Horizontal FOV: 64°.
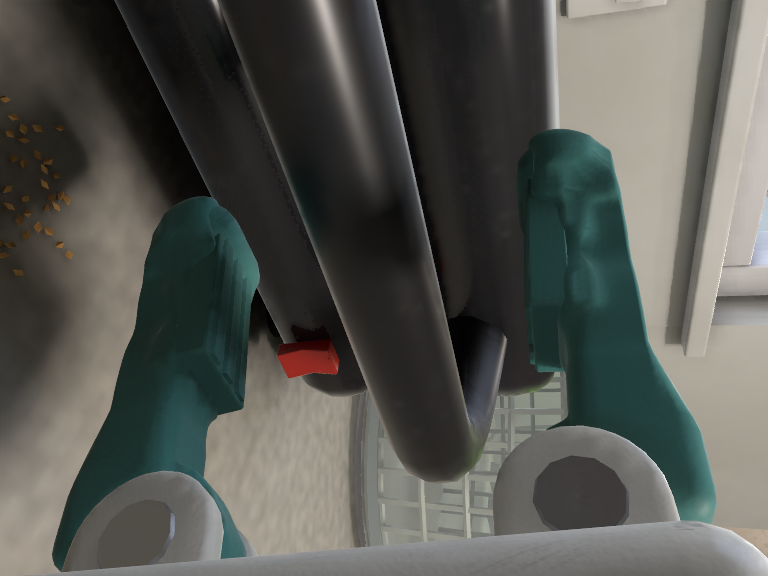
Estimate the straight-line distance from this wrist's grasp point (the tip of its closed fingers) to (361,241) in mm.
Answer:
17

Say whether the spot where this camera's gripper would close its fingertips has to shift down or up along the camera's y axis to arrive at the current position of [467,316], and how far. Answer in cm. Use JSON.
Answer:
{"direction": "down", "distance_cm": 2.4}

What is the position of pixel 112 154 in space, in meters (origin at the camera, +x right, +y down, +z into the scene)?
(-0.076, -0.037, 0.174)

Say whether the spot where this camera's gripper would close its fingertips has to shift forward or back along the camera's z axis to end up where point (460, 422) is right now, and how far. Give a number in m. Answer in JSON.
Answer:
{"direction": "forward", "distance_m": 0.029}

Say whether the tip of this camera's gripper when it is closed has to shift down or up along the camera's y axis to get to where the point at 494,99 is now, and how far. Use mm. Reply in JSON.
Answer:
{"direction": "up", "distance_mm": 32}

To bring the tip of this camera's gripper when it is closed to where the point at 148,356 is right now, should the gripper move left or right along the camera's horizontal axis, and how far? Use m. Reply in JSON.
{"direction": "left", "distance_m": 0.035}

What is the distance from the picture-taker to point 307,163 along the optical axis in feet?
0.318

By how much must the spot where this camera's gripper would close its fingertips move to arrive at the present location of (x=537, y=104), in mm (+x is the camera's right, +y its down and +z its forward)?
(40, -32, 35)

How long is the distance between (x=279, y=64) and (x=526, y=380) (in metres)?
0.169

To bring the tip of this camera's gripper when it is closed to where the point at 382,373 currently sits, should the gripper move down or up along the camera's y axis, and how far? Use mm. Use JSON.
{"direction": "down", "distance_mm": 33}

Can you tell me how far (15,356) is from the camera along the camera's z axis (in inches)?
5.57

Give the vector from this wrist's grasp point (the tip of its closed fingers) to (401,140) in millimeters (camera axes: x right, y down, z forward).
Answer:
(4, -10, -21)

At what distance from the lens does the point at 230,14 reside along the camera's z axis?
0.084 metres

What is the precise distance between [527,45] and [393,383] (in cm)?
8.5

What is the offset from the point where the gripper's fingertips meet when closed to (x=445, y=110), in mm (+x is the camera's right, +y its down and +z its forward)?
(17, -30, 33)

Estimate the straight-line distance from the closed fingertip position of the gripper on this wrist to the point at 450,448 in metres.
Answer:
0.065

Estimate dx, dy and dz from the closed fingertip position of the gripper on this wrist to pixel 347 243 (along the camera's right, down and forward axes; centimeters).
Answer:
(-0.5, 0.7, -1.5)

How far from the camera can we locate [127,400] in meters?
0.091

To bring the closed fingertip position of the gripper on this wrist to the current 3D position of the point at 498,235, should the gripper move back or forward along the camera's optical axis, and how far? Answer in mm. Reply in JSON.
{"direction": "forward", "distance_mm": 58}

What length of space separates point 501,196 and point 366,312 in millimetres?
71
